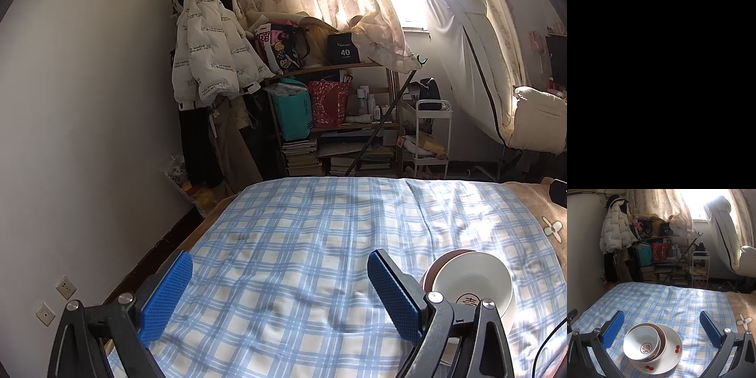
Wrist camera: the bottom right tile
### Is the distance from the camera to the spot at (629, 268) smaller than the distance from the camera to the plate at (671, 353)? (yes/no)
No.

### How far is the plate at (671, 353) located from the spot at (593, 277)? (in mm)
~1403 mm.

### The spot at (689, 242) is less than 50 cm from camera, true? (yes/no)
No.

